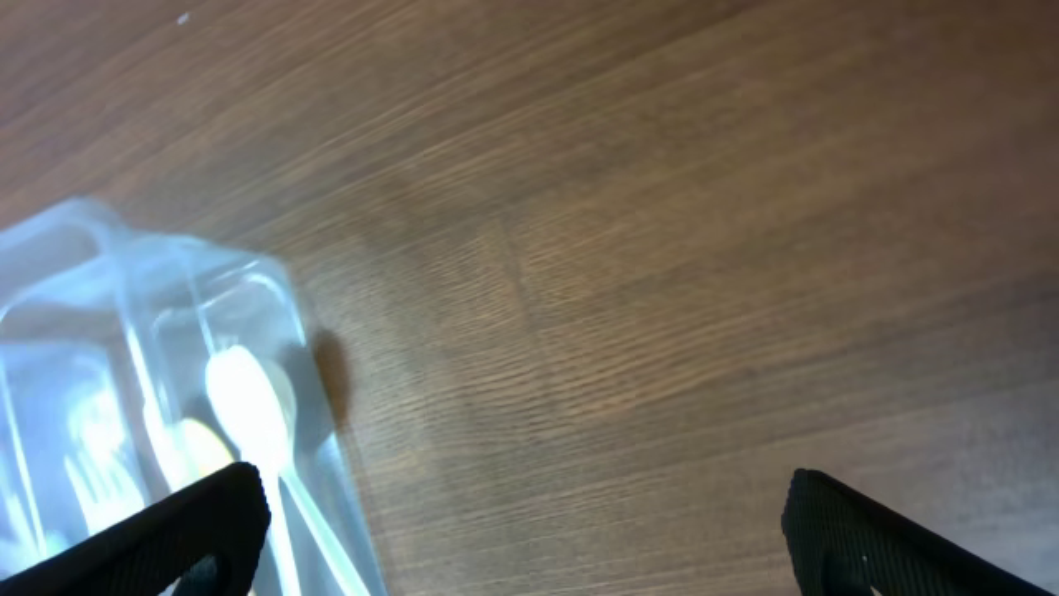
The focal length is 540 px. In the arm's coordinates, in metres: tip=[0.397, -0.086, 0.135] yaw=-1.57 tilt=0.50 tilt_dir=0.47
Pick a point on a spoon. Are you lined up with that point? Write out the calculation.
Spoon: pixel (249, 383)
Where the gripper would land: (604, 379)
Error right in the picture ≈ -0.167 m
Error up in the picture ≈ -0.007 m
Picture right, in the arm's axes = (cos(yaw), sin(yaw)) = (cos(-1.57), sin(-1.57)) = (0.001, -1.000)
Picture up, in the arm's axes = (-sin(yaw), cos(yaw)) = (1.000, 0.001)
Move = error right × picture right + error up × picture up = -0.167 × (0.001, -1.000) + (-0.007) × (1.000, 0.001) = (-0.007, 0.167) m
New position = tip + move = (0.397, -0.086) + (-0.007, 0.167) = (0.390, 0.081) m
Distance to move = √((-0.007)² + 0.167²) = 0.167 m
Lined up (within 0.02 m)? 0.167 ≥ 0.02, so no
